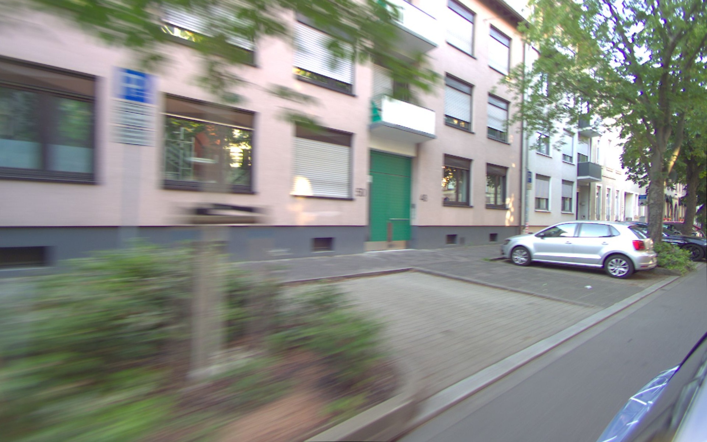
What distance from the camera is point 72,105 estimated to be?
680 centimetres

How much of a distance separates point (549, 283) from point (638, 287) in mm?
1964

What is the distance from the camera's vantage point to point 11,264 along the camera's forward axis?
6.32 m

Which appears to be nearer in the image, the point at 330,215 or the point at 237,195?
the point at 237,195

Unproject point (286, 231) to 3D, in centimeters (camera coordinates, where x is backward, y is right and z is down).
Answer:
(-957, -163, 37)

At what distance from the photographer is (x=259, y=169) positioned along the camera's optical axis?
900 cm

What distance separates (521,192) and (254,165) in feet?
46.4

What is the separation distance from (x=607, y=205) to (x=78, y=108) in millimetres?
31969

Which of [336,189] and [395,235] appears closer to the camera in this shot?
[336,189]

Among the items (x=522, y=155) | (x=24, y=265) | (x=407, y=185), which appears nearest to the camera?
(x=24, y=265)

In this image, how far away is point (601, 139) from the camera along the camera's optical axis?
27016 mm

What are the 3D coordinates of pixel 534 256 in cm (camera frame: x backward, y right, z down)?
(-1166, 592, 122)

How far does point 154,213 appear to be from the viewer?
7.52 metres

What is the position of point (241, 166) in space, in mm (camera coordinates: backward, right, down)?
(-9378, -2755, -1245)

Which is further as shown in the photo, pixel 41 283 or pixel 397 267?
pixel 397 267

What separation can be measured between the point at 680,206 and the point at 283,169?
59.6m

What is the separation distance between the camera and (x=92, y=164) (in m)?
6.96

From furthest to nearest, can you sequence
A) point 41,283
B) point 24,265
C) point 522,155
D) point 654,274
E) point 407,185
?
point 522,155 > point 407,185 > point 654,274 > point 24,265 > point 41,283

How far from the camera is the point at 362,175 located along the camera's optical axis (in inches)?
441

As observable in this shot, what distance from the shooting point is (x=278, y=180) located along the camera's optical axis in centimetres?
937

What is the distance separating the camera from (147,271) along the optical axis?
3842mm

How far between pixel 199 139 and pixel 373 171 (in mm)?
6097

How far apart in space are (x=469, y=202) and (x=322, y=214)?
7740 mm
